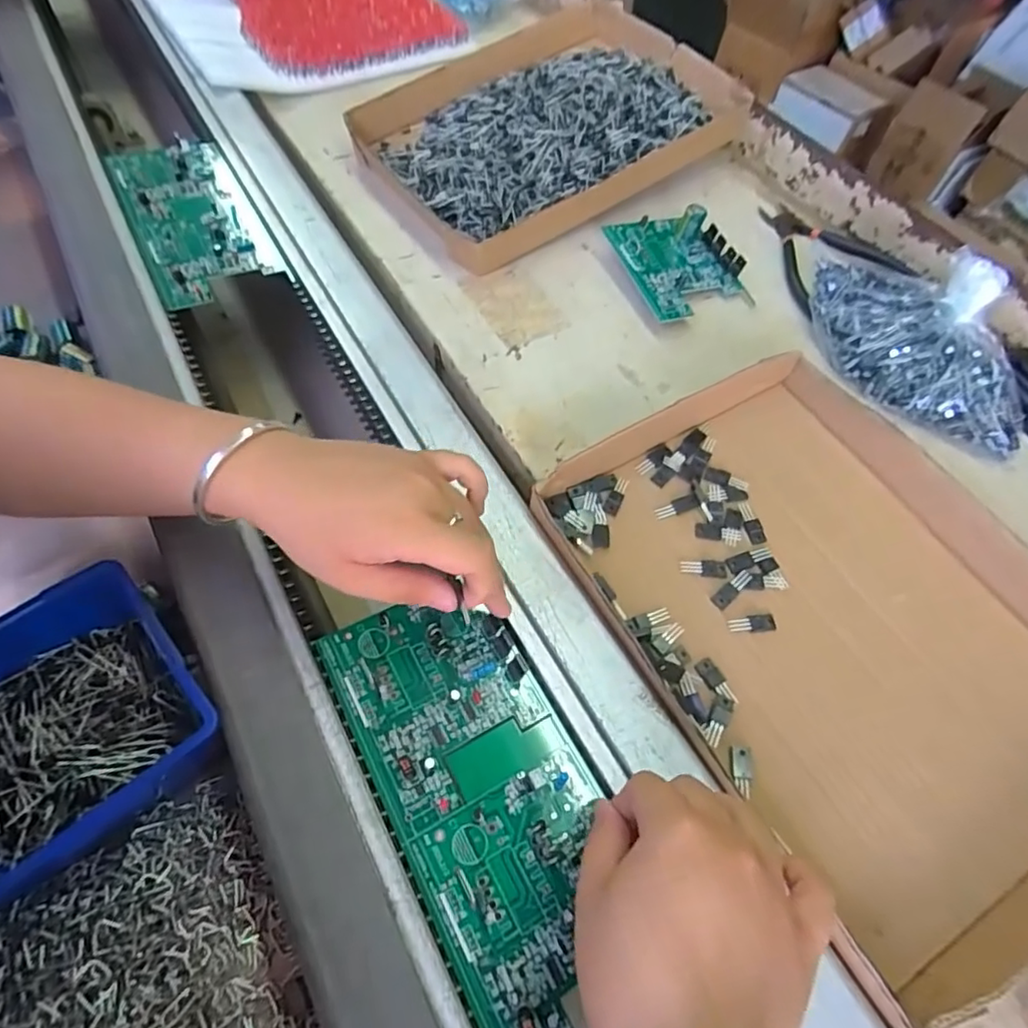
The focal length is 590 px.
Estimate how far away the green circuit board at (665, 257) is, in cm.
49.1
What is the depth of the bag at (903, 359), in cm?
42.7
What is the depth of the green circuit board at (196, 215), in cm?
49.6
